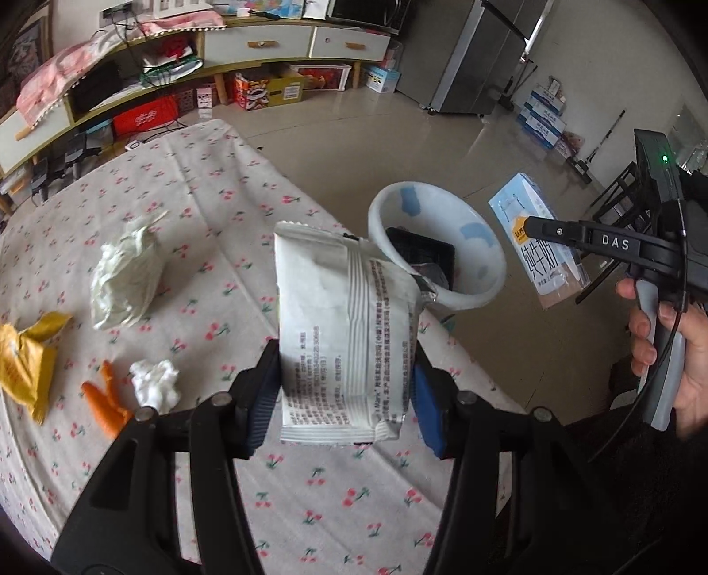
Which of the tablecloth at (212, 212) and the bin at (442, 230) is the camera farther from? Answer in a sentence. -> Between the bin at (442, 230) and the tablecloth at (212, 212), the one that lies farther from the camera is the bin.
Which has the lower depth value, pixel (401, 135) or the wrapper at (345, 335)? Answer in a sentence. -> Depth-wise, of pixel (401, 135) and the wrapper at (345, 335), the nearer is the wrapper at (345, 335).
How far away does pixel (375, 343) sit from the point where this was shot? Measure in cm. Answer in a sentence. -> From the viewpoint of this photo, pixel (375, 343) is 9.6 centimetres away.
